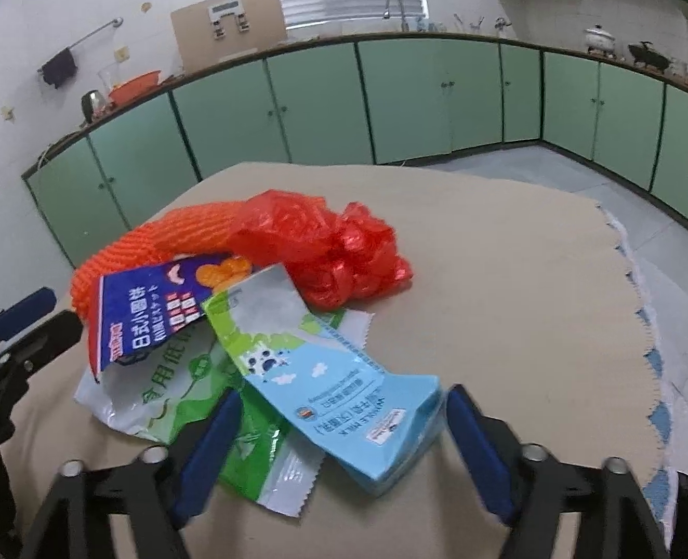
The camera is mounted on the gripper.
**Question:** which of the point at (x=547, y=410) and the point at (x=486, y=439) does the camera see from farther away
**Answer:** point at (x=547, y=410)

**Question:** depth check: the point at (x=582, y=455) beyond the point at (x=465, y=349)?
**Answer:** Nope

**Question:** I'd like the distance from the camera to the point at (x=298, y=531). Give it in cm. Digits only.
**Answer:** 9.6

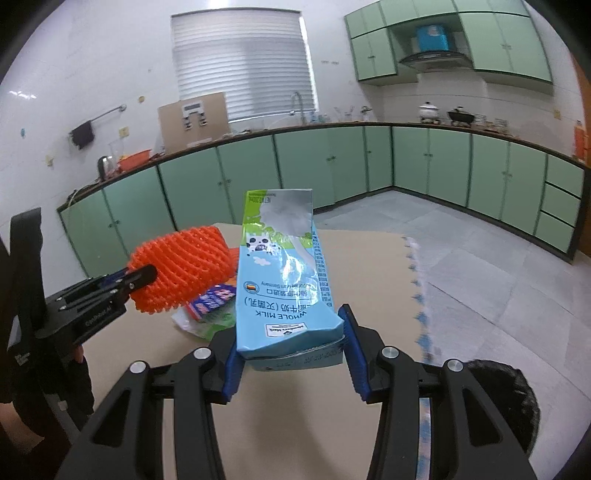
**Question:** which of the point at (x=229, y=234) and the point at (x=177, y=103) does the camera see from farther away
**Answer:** point at (x=177, y=103)

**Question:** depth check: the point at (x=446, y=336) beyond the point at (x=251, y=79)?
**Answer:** Nope

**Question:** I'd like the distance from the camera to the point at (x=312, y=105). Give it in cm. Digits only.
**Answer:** 211.3

